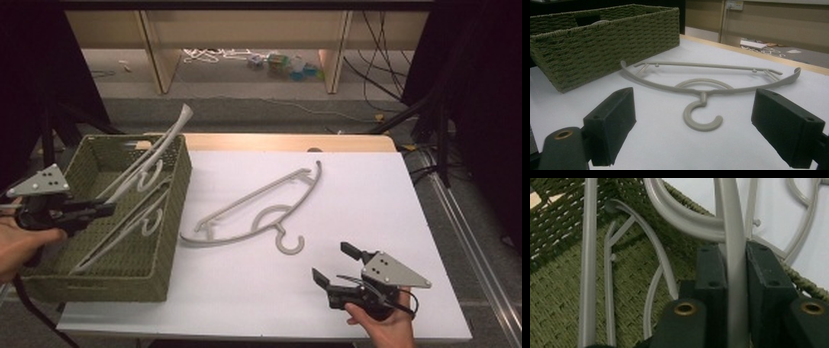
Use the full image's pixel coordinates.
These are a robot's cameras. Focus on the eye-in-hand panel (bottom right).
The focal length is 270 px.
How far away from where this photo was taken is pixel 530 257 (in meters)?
0.371

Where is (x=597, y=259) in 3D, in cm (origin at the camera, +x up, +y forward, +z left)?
(0.5, 36.3, 10.4)

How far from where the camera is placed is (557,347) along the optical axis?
1.010ft

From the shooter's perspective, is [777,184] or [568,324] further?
[777,184]

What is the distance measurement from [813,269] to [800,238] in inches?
1.79

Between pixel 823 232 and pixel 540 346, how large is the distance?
364mm

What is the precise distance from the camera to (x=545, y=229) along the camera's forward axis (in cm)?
36.0

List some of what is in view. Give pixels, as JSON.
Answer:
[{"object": "held hanger", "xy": [729, 221]}]

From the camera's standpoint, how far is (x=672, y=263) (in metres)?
0.343

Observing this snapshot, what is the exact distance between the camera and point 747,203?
386 mm

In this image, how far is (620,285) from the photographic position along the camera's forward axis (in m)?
0.337

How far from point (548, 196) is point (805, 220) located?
12.96 inches

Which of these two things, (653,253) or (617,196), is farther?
(617,196)

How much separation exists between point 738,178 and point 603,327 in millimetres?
290

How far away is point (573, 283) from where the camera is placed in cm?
34.8

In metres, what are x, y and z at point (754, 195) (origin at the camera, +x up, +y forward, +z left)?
(0.102, 0.394, -0.112)

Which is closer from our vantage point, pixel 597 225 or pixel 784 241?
pixel 784 241

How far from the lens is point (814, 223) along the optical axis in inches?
13.98
